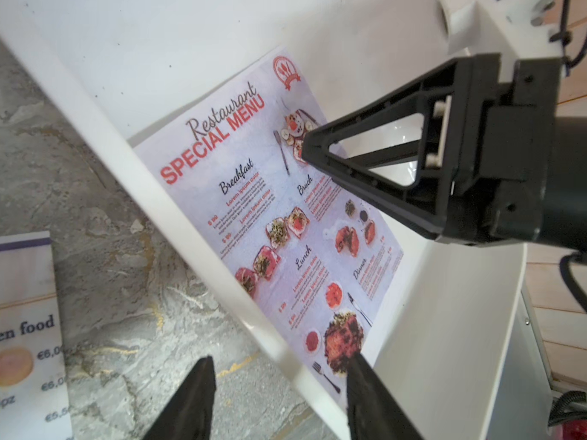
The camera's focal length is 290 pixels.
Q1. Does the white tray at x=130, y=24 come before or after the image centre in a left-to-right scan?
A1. before

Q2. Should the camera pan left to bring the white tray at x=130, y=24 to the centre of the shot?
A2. yes

